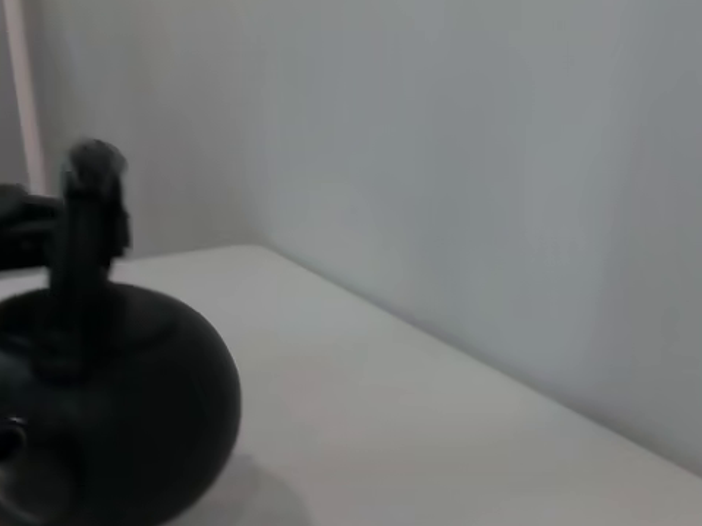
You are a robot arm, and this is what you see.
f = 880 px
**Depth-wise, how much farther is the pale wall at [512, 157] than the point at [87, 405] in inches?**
8.5 in

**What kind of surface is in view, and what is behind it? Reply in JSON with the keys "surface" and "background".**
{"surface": "plain white flat surface", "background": "plain pale grey walls"}

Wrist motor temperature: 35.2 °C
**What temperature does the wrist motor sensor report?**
35.2 °C

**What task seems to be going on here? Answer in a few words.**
Possibly handling a rounded black object

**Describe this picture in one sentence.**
A blurry close-up shows a rounded black object with an upright part on top, at the left of a plain white surface with pale grey walls behind it.

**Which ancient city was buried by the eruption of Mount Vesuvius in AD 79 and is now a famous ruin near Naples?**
The city was Pompeii.

